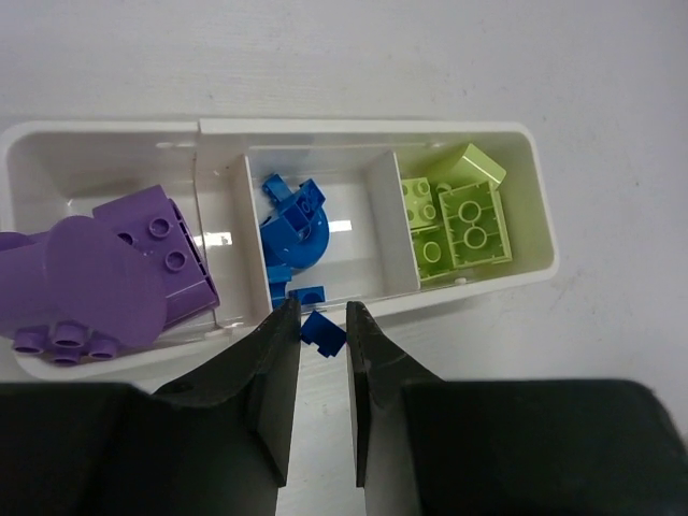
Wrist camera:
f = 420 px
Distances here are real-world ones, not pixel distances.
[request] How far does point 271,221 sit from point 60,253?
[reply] 10cm.
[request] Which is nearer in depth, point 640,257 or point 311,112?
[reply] Point 311,112.
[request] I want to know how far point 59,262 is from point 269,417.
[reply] 10cm.
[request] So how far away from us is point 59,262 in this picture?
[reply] 14cm.
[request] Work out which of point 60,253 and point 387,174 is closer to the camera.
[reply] Point 60,253.
